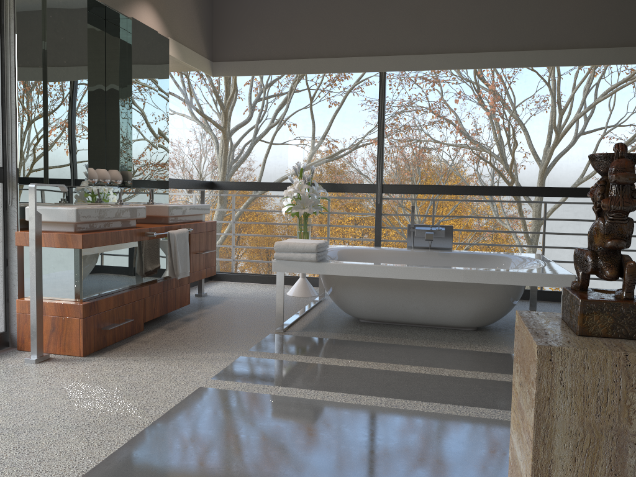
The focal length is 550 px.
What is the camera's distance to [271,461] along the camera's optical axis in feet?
6.50

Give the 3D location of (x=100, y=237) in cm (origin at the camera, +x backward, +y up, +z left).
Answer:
(-328, -3, 129)

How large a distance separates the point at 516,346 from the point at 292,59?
4839 mm

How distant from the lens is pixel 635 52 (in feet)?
16.0

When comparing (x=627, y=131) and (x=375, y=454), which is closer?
(x=375, y=454)

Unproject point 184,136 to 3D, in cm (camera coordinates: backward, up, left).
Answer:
(-730, 128, 177)

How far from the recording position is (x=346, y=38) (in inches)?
216

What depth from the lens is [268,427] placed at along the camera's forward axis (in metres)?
2.27

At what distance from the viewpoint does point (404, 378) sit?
115 inches

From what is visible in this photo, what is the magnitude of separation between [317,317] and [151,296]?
1.27 m

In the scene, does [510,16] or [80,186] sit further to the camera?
[510,16]

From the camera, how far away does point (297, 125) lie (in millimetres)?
7783

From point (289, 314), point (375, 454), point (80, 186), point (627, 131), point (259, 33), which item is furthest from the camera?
point (627, 131)

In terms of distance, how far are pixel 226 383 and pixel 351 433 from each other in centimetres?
82

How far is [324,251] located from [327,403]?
1.52 m

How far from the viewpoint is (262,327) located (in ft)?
13.0

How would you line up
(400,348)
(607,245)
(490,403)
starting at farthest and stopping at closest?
(400,348)
(490,403)
(607,245)

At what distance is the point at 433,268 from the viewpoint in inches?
141

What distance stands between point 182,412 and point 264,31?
4.34 meters

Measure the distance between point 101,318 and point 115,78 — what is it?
6.71ft

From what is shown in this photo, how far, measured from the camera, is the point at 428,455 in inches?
80.8

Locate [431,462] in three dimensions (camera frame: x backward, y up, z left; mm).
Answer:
(-1999, -833, -414)

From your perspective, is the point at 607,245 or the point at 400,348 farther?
the point at 400,348
